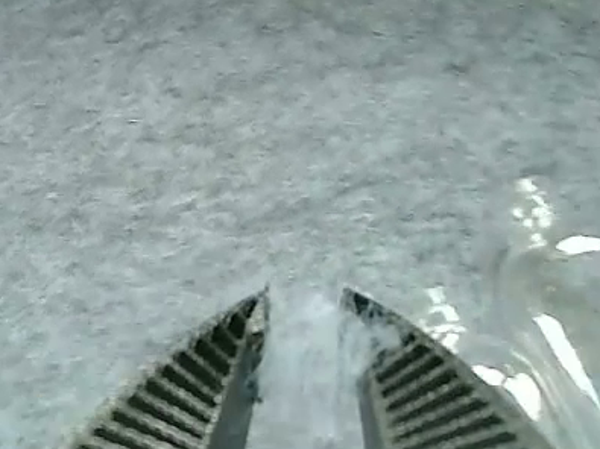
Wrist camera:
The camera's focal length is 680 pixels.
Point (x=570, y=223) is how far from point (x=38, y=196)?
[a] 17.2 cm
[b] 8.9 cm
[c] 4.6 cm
a
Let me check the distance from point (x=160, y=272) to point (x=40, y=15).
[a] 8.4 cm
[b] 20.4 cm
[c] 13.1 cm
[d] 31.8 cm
c
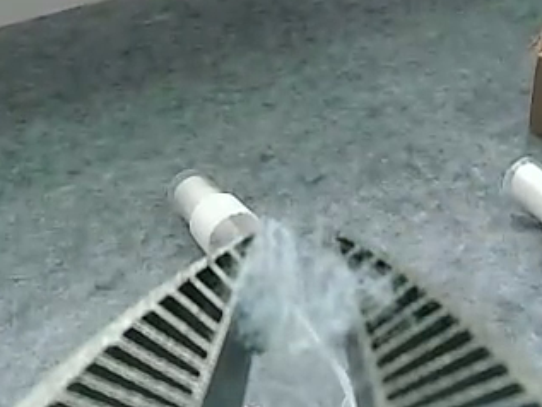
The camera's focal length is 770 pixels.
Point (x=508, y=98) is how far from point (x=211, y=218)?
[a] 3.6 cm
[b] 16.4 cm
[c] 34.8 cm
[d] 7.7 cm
b
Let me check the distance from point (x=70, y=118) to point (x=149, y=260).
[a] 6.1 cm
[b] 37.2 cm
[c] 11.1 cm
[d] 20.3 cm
c
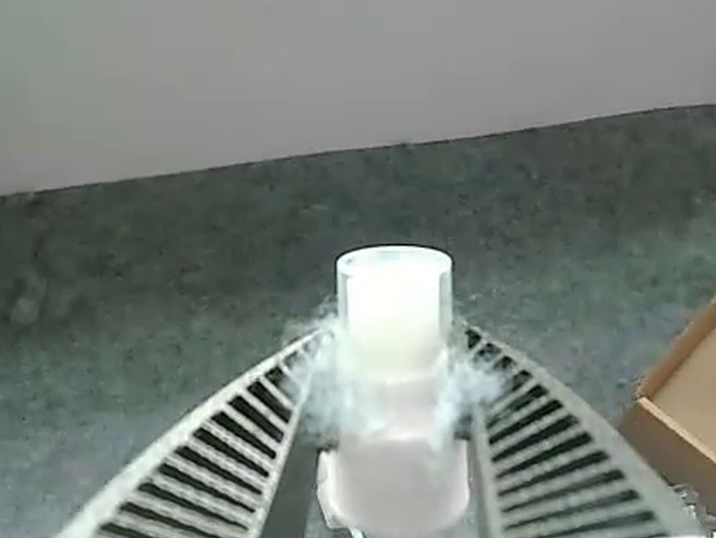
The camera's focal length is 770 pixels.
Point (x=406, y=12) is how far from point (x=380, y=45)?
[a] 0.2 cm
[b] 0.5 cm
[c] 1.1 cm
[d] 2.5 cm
d
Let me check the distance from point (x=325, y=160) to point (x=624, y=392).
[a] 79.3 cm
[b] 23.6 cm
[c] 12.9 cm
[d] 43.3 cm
b
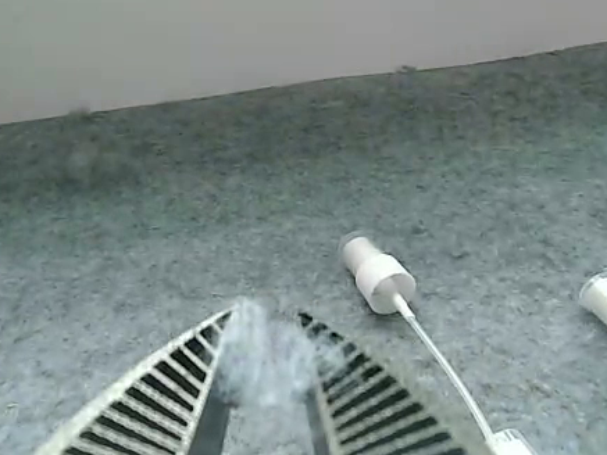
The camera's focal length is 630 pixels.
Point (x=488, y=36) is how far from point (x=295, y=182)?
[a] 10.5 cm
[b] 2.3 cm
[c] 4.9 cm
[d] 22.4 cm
d
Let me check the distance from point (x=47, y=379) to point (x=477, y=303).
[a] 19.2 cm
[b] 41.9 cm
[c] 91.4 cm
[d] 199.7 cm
a
